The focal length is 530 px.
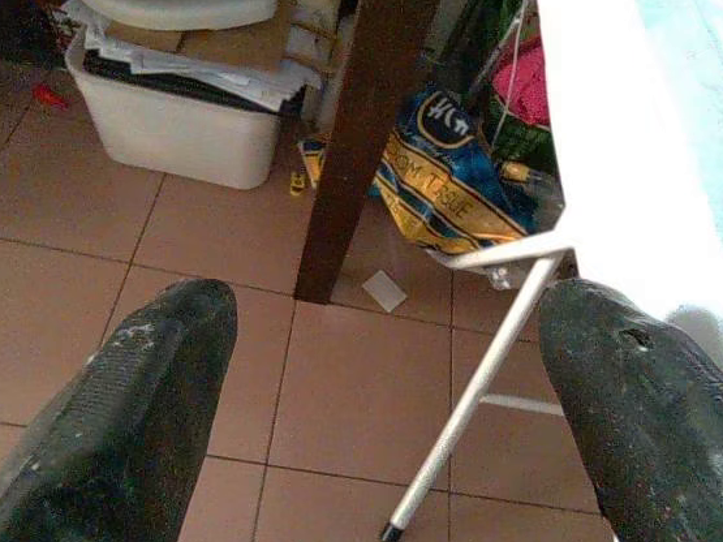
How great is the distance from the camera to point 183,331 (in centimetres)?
7.4

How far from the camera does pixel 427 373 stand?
35.44 inches

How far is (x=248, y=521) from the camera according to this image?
73.5cm

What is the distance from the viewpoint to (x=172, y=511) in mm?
70

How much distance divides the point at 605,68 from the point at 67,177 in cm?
98.1

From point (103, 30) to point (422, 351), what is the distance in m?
0.70

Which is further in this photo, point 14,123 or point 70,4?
point 14,123

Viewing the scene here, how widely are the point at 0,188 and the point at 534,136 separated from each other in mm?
912

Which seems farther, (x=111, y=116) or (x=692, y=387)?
(x=111, y=116)

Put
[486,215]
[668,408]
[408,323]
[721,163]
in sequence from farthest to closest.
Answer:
[408,323] → [486,215] → [721,163] → [668,408]

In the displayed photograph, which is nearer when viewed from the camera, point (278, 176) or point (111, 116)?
point (111, 116)

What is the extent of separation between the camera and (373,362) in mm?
890

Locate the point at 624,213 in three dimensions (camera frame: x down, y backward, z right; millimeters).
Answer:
(-15, -137, 68)

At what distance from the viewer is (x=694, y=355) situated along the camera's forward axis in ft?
0.23

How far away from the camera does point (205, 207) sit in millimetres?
964

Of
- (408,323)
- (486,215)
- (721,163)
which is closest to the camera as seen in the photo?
(721,163)

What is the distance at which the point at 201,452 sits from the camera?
0.268ft

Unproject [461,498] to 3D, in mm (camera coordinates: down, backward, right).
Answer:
(352, -810, 155)

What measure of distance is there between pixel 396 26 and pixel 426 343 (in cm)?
59.2

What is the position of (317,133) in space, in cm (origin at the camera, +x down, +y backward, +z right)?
(-25.7, -98.4, -8.3)

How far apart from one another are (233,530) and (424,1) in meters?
0.69

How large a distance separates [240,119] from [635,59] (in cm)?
73.8

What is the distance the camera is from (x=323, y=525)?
754 mm
